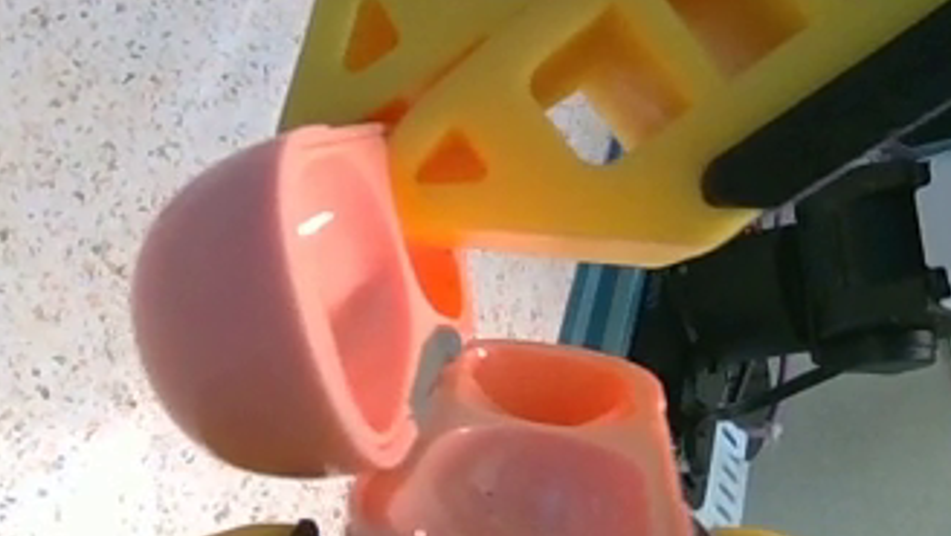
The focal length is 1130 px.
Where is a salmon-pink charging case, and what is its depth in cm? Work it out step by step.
Pixel: (294, 328)
Endpoints: (212, 167), (392, 464)
Size in the image = sqrt((392 - 212)^2 + (464 - 167)^2) = 347 px
Actual size: about 2.2 cm
Depth = focal length * actual size / size in the image = 1130 * 2.2 / 347 = 7.2 cm
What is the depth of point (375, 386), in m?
0.08
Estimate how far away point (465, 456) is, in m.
0.08
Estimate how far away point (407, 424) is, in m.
0.08
